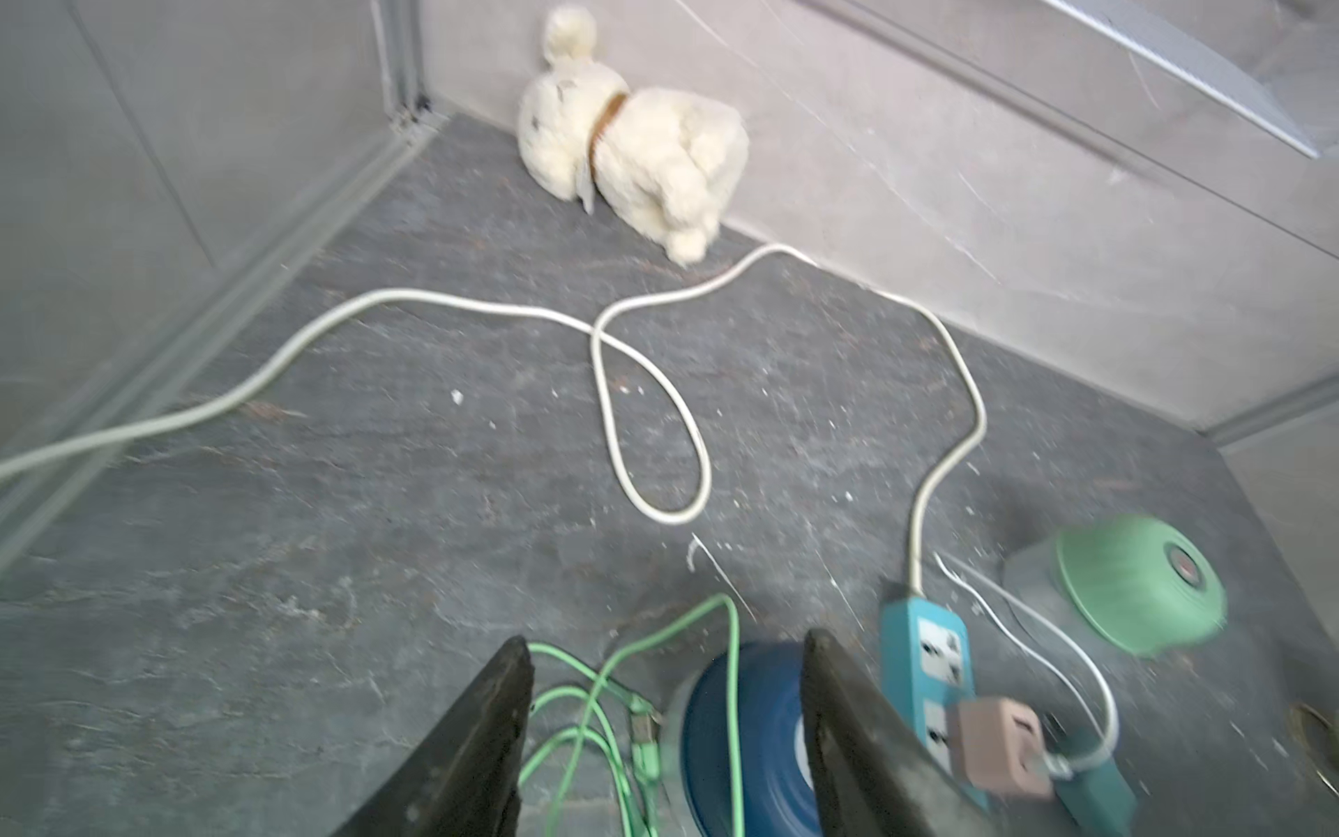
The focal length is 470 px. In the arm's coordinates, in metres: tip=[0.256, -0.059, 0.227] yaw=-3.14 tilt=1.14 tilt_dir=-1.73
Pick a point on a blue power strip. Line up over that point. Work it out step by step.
Blue power strip: at (923, 632)
Where the gripper would land: (543, 735)
Error right in the picture ≈ 0.249 m
Error up in the picture ≈ 0.059 m
Picture right, in the arm's axes = (cos(yaw), sin(yaw)) = (cos(-3.14), sin(-3.14)) = (-1.000, -0.002)
Picture up, in the arm's axes = (-sin(yaw), cos(yaw)) = (0.002, -1.000)
Move = error right × picture right + error up × picture up = 0.249 × (-1.000, -0.002) + 0.059 × (0.002, -1.000) = (-0.249, -0.059) m
Goal = tip + move = (0.256, -0.059) + (-0.249, -0.059) = (0.007, -0.118) m
Distance to move = √((-0.249)² + (-0.059)²) = 0.256 m
Already lined up (within 0.02 m)? 0.256 ≥ 0.02, so no
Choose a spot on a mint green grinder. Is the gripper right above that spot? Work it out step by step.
Mint green grinder: at (1118, 579)
Where the gripper would land: (543, 735)
Error right in the picture ≈ 0.376 m
Error up in the picture ≈ 0.086 m
Picture right, in the arm's axes = (cos(yaw), sin(yaw)) = (cos(-3.14), sin(-3.14)) = (-1.000, -0.002)
Picture up, in the arm's axes = (-sin(yaw), cos(yaw)) = (0.002, -1.000)
Move = error right × picture right + error up × picture up = 0.376 × (-1.000, -0.002) + 0.086 × (0.002, -1.000) = (-0.376, -0.087) m
Goal = tip + move = (0.256, -0.059) + (-0.376, -0.087) = (-0.120, -0.146) m
Distance to move = √((-0.376)² + (-0.087)²) = 0.386 m
Lined up (within 0.02 m)? 0.386 ≥ 0.02, so no
